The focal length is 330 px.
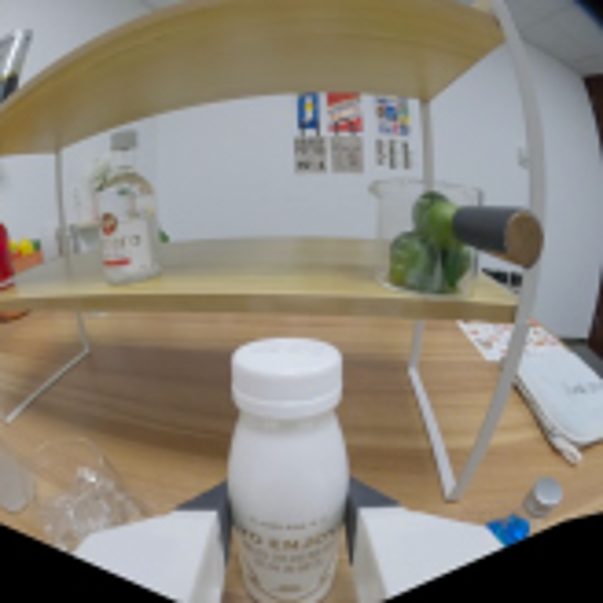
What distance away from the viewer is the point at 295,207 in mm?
1932

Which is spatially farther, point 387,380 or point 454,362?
point 454,362

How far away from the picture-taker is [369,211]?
189.5 centimetres

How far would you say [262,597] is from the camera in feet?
0.335

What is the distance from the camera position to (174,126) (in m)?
1.799

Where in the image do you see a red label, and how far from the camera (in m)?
(126, 229), 0.166 m

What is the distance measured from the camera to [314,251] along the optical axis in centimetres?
25.8

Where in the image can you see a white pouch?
(571, 395)

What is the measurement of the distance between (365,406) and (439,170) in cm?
188.6

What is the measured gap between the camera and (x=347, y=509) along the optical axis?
101 millimetres

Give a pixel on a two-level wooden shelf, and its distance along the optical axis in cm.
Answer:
[255,281], 17.3 cm

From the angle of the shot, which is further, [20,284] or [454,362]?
[454,362]

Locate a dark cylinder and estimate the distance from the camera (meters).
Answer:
[498, 237], 0.090 meters

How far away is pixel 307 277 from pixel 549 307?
2653 mm

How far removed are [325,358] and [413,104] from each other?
211.0 cm

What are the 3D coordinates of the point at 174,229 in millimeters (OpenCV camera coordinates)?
(-852, -501, 2032)

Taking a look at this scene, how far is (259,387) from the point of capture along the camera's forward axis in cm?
8.5

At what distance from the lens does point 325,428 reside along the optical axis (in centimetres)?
9.3

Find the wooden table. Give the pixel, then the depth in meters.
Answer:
(145, 395), 0.326 meters

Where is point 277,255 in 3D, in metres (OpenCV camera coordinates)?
(-0.018, -0.036, 0.245)

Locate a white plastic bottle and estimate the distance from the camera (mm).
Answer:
[284, 465], 87 mm

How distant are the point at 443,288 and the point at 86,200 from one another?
163.2cm

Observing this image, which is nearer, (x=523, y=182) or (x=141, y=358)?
(x=141, y=358)
